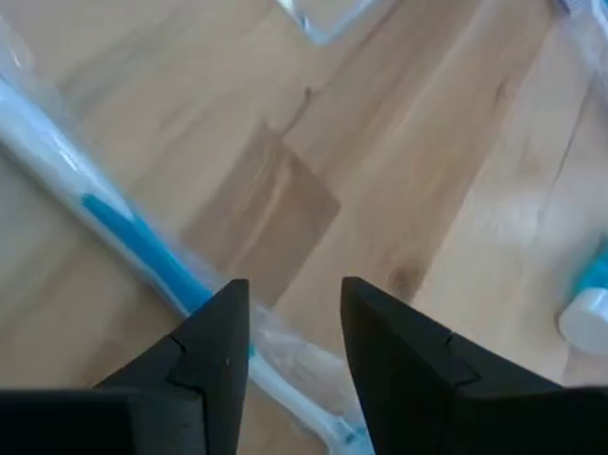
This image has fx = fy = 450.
The planar move that aligns the end effector with the brush at pixel <7, 113> is 0.072m left and 0.041m up.
Along the gripper's pointing direction, the brush at pixel <7, 113> lies ahead of the fingertips by 0.013m.
